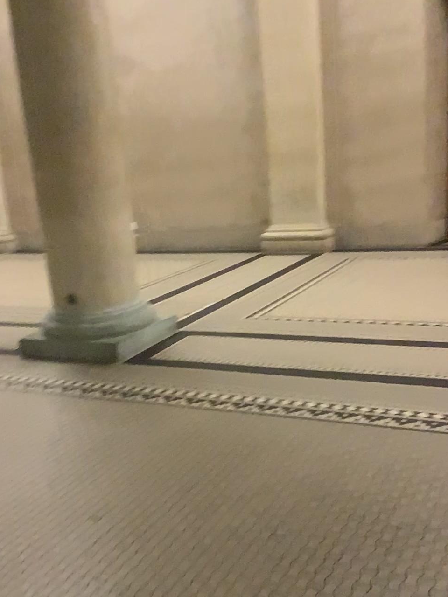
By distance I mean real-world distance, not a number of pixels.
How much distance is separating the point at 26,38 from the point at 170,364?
1.92m

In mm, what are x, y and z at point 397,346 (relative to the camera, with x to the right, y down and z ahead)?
(959, 266, 4121)

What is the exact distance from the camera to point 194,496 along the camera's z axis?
103 inches

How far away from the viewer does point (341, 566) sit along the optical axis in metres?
2.11

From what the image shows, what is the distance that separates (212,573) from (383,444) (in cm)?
109

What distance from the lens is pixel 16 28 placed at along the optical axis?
413 centimetres

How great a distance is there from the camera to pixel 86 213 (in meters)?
4.42

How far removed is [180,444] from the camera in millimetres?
3107

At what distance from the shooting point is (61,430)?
3.34m

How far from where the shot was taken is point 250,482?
270cm

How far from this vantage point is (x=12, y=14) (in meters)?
4.11

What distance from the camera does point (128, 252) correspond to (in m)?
4.60

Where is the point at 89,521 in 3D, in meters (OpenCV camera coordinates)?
(-0.46, 0.75, 2.49)

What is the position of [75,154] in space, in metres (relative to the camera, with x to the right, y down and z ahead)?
(-0.84, -0.82, 4.27)

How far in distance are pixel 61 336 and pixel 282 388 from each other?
1.47 metres
